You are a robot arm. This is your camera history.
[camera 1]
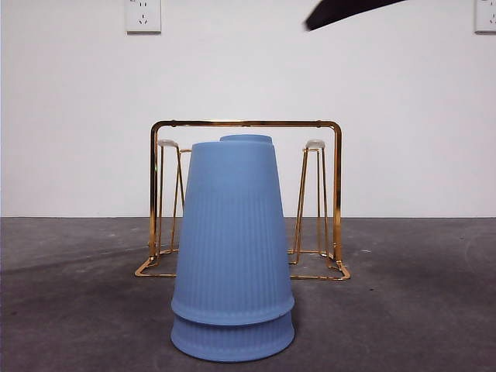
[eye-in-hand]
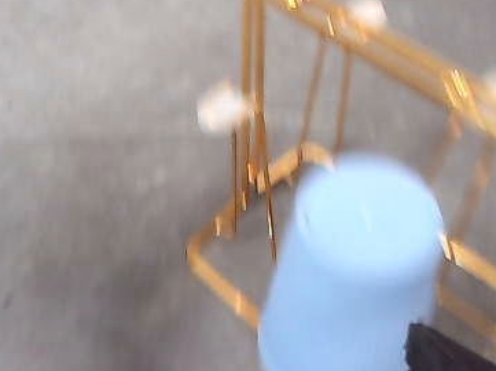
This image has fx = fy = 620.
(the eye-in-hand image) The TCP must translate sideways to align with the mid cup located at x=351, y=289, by 6.1 cm right.
